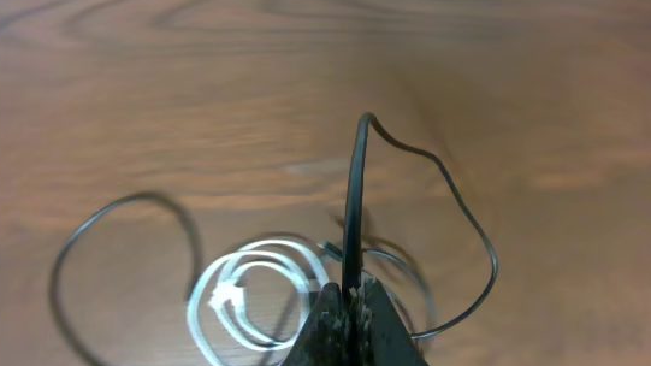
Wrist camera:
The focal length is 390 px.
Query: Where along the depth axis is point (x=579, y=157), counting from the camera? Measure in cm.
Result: 43.8 centimetres
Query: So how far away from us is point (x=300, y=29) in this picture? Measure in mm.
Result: 481 millimetres
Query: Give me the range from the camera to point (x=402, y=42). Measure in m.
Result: 0.475 metres
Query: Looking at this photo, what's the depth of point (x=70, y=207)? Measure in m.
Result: 0.438 metres
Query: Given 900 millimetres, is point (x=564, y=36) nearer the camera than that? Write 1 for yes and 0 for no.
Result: 1
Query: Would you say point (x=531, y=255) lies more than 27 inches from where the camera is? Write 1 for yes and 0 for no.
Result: 0
